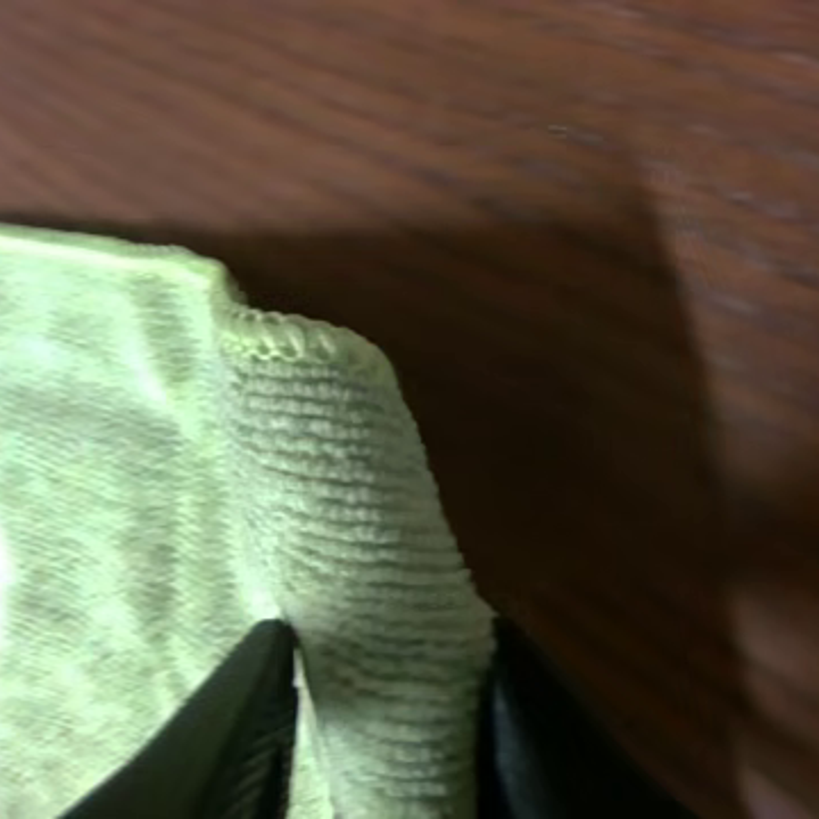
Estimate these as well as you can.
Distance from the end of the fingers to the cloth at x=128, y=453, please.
0.073 meters from the fingertips.
